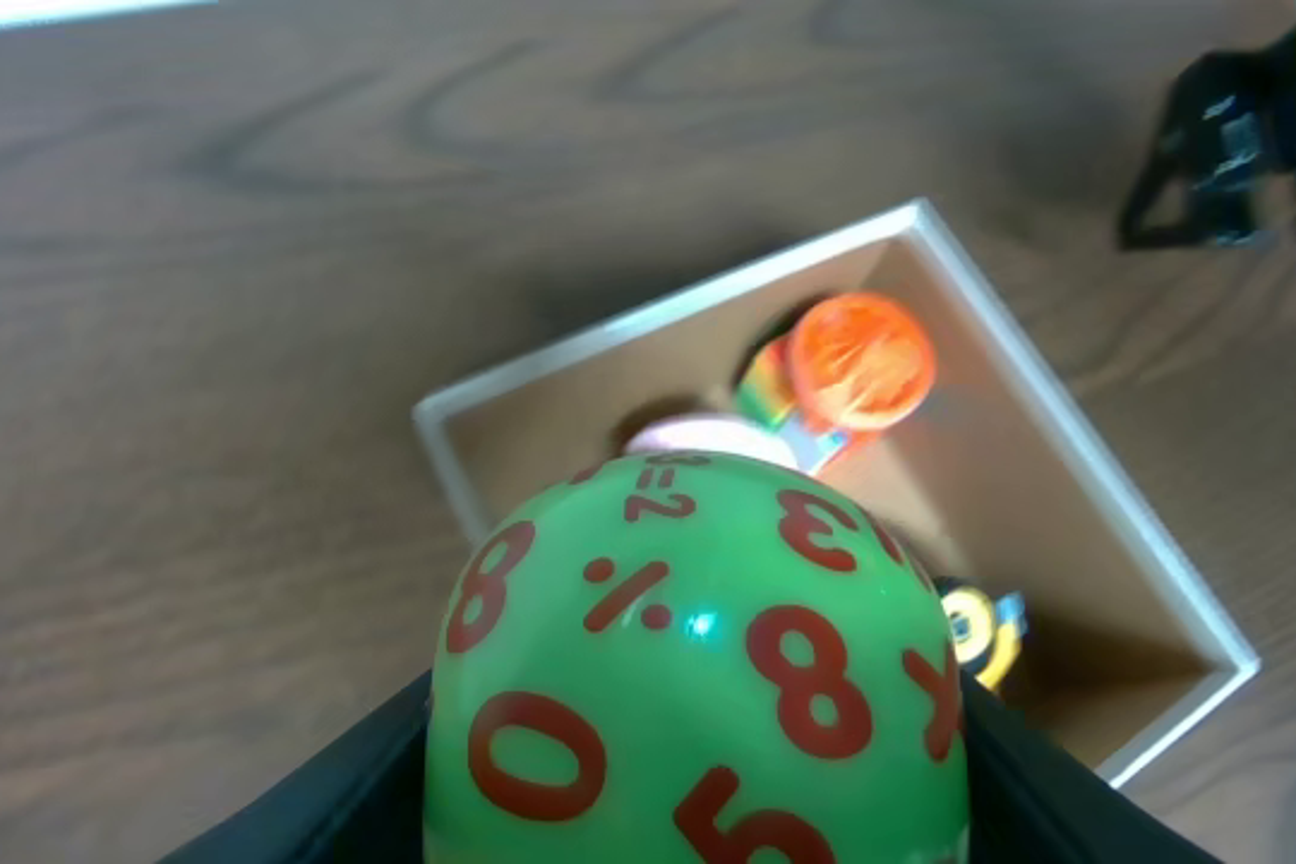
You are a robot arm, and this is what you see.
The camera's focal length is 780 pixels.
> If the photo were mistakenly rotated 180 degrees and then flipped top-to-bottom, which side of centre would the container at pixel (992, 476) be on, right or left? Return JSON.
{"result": "left"}
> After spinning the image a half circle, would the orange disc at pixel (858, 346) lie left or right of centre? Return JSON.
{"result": "left"}
